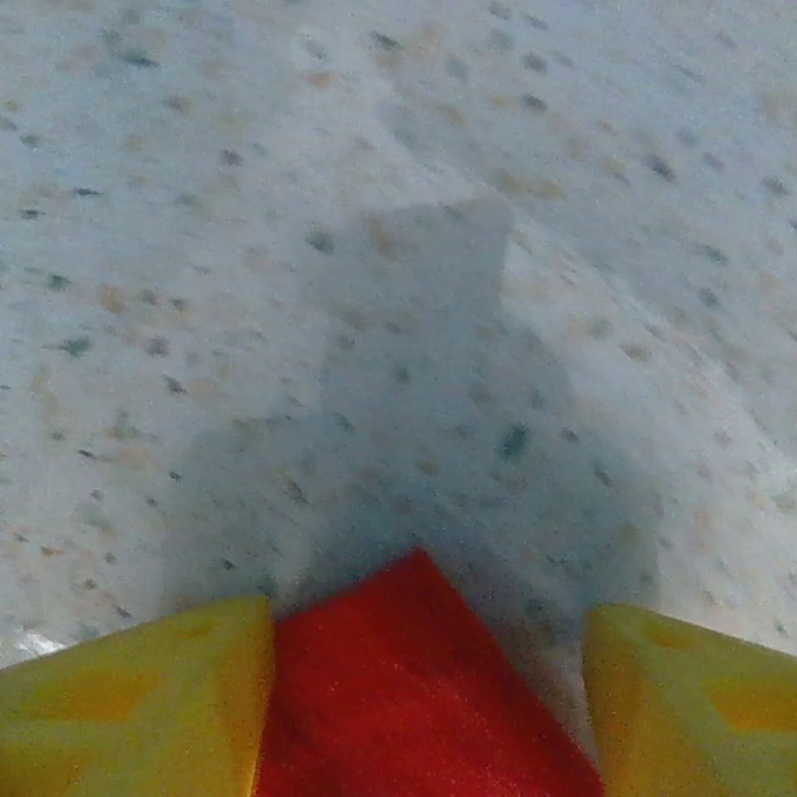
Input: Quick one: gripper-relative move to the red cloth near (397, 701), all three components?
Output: left: 0.4 centimetres, then down: 0.8 centimetres, then back: 0.5 centimetres
